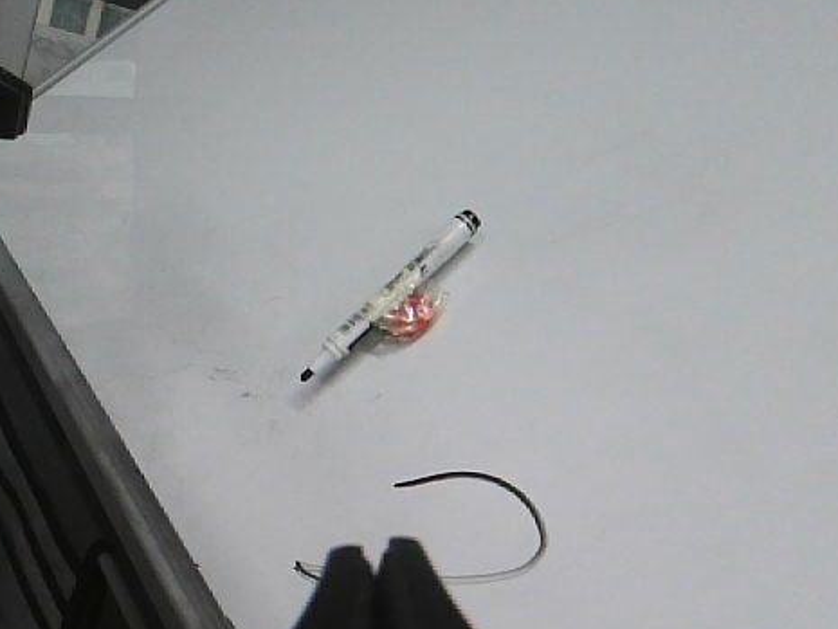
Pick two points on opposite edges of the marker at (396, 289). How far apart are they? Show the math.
Physical size ≈ 13.5 cm
Edges: (301, 380), (475, 216)
Apparent size = √((475 − 301)² + (380 − 216)²) = 239 px
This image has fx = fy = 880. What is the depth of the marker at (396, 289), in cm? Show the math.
Distance = focal length × physical size ÷ apparent size = 880 × 13.5 ÷ 239 = 49.7 cm
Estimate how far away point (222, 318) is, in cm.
55.3
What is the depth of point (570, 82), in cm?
54.1
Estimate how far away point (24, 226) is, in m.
0.700
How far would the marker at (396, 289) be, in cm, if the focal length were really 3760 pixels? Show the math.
Distance = focal length × physical size ÷ apparent size = 3760 × 13.5 ÷ 239 = 212.4 cm
